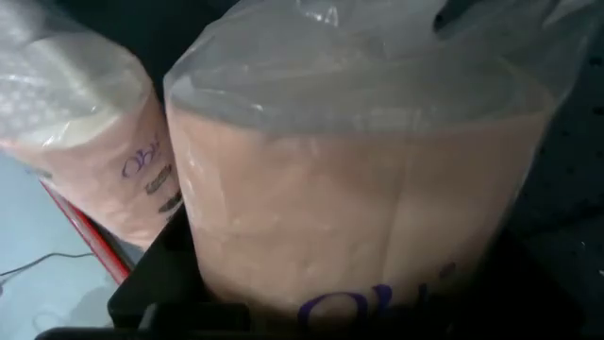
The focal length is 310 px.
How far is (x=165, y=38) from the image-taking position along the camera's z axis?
434 mm

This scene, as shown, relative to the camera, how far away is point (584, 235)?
265 mm

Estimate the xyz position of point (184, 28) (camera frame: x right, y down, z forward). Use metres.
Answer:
(-0.166, -0.204, 0.441)

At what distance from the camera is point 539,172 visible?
0.265 metres

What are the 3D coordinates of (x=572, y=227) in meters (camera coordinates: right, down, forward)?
(0.239, 0.049, 0.269)

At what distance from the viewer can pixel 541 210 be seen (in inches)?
11.04

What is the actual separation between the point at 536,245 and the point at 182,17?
527mm

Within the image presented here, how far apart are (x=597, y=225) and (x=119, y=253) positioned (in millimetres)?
416

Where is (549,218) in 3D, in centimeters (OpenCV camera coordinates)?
(22.8, 4.4, 28.0)

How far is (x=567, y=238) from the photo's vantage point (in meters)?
0.277

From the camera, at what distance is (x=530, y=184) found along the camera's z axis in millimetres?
277

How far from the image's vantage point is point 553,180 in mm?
259

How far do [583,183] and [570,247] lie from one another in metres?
0.074

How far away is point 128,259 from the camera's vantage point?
0.282 meters

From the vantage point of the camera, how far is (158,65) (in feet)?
1.336
